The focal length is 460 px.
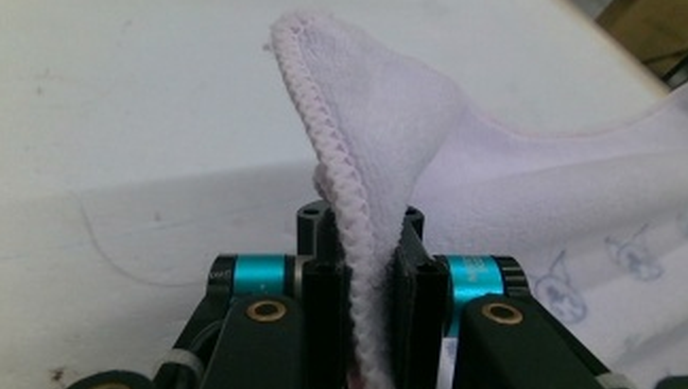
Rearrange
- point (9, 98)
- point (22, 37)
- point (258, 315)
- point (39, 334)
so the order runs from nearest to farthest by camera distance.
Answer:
point (258, 315), point (39, 334), point (9, 98), point (22, 37)

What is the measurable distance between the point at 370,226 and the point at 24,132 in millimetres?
134

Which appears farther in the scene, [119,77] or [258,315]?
[119,77]

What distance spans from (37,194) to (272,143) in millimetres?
93

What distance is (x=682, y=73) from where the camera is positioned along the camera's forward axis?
245.3 centimetres

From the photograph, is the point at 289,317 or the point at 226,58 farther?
the point at 226,58

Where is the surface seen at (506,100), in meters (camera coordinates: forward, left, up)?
(0.314, -0.106, 0.061)

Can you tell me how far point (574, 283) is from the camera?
0.187 metres

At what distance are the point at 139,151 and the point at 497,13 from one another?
13.59 inches

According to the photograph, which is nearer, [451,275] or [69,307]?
[451,275]

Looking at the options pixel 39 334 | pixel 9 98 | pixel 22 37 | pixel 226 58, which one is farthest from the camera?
pixel 226 58

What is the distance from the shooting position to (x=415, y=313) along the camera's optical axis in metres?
0.081

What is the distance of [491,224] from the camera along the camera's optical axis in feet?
0.582

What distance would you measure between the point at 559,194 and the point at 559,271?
31mm

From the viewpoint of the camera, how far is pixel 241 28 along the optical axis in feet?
0.810

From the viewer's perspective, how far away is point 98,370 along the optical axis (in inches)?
4.72

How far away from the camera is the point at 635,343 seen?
18.2cm

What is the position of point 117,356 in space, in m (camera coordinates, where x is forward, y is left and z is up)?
(0.124, 0.064, -0.046)

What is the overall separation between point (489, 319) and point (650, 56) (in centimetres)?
290.7

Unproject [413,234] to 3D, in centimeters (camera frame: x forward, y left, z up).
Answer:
(10.1, -1.5, -0.9)

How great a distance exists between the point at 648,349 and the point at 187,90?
216 mm

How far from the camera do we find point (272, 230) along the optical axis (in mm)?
173

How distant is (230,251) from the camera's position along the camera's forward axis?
160 mm
